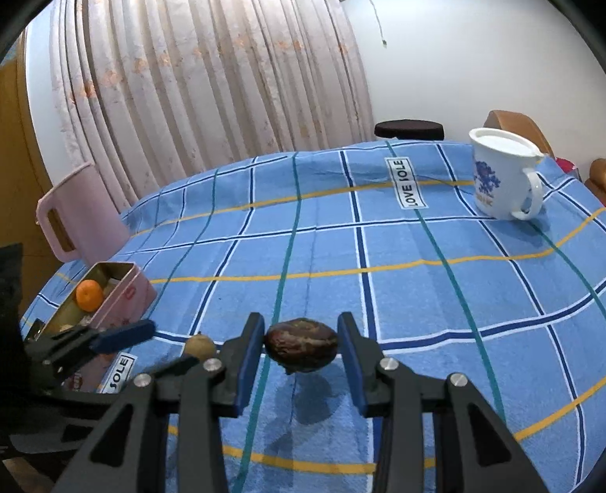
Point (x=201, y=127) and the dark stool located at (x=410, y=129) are 151.2 centimetres apart.
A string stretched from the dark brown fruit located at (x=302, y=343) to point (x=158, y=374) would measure 8.1 centimetres.
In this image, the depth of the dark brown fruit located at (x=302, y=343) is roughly 10.9 centimetres.
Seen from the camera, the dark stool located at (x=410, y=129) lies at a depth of 160.8 centimetres.
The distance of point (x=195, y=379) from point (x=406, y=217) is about 26.6 centimetres.
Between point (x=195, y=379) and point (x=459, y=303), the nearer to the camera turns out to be point (x=195, y=379).
